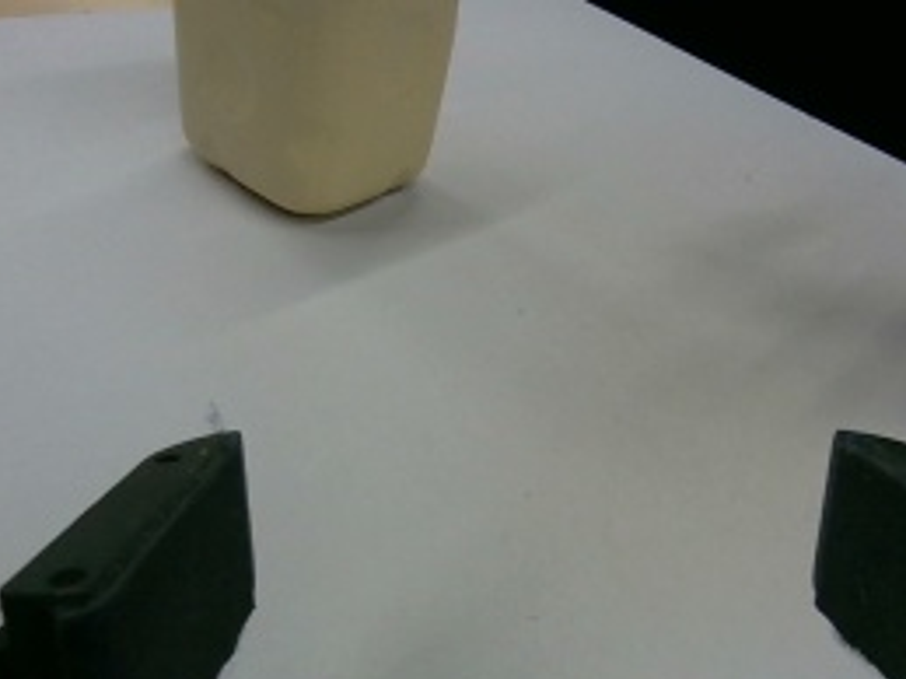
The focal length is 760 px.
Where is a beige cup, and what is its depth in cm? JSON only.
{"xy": [309, 75], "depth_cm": 25.3}
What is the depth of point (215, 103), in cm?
28.2
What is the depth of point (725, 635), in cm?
20.5
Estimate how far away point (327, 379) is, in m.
0.240
